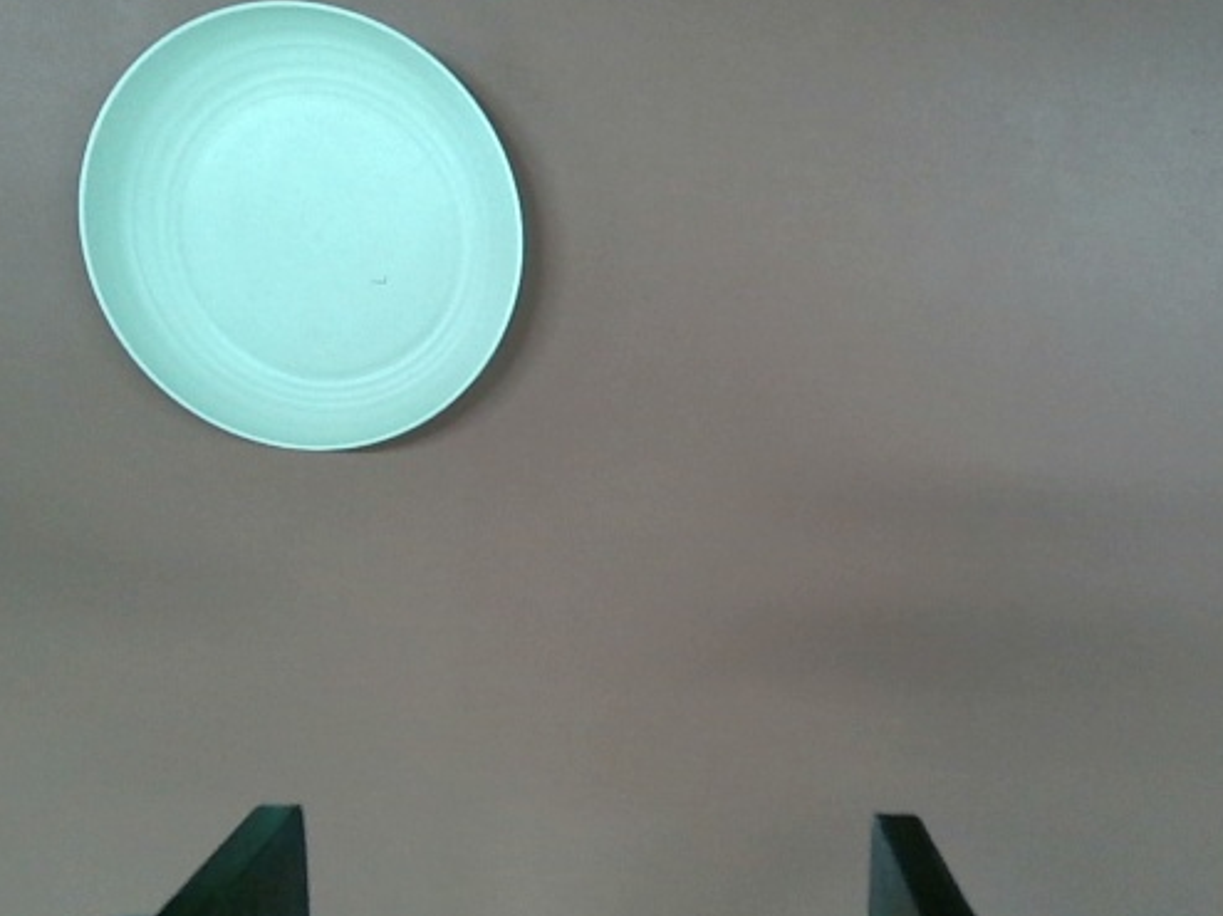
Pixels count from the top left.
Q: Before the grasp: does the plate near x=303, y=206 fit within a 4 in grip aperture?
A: No
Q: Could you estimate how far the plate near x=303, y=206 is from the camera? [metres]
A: 0.510
